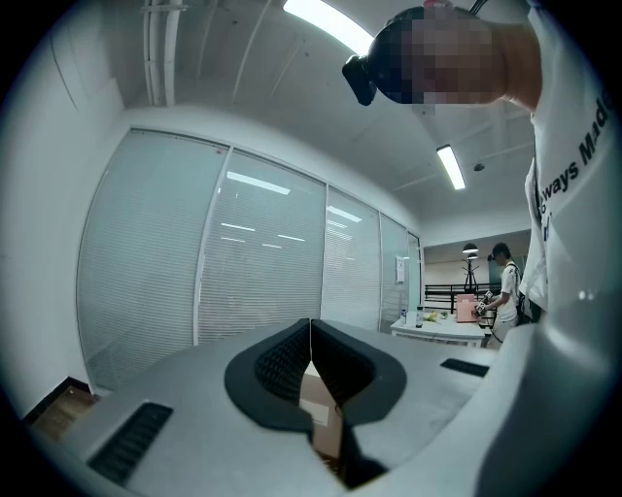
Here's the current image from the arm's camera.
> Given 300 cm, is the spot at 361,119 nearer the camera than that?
yes
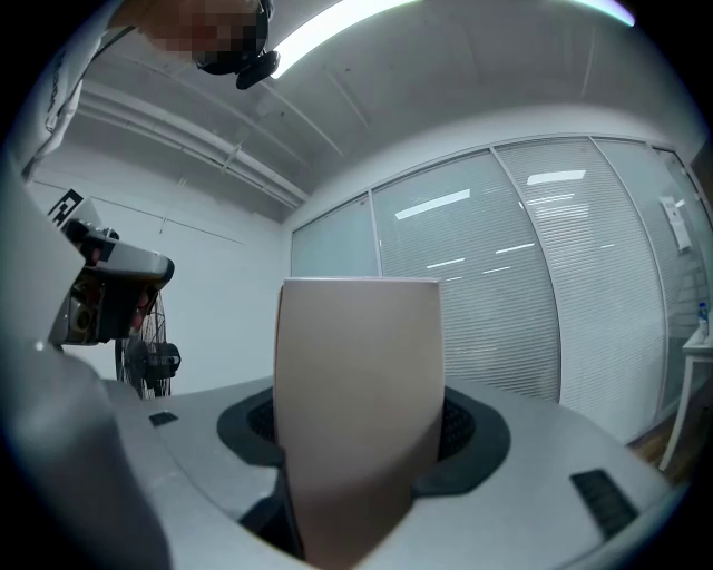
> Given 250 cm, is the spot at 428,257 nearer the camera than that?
yes
